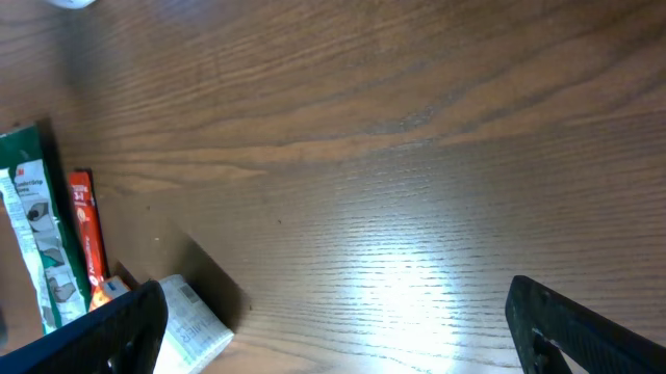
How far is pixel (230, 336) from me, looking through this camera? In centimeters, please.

33 centimeters

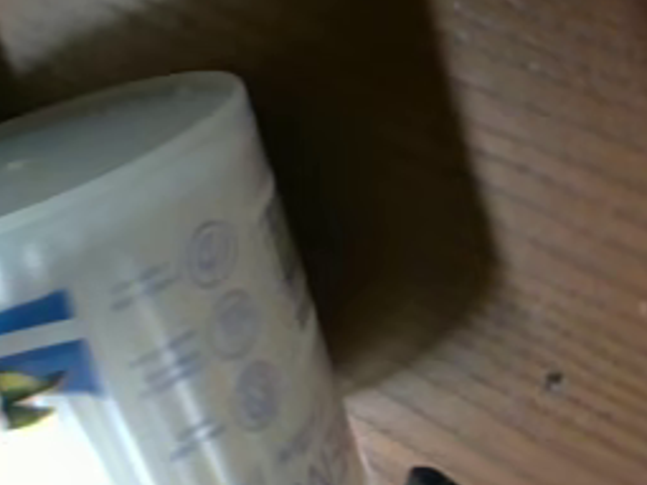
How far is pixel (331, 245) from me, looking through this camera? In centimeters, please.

16 centimeters

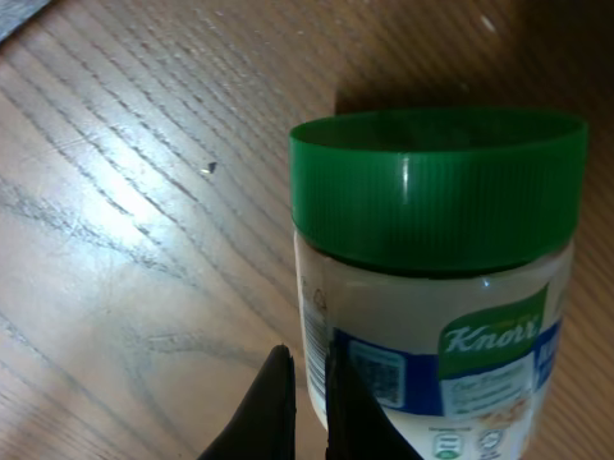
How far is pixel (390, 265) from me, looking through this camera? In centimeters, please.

8 centimeters

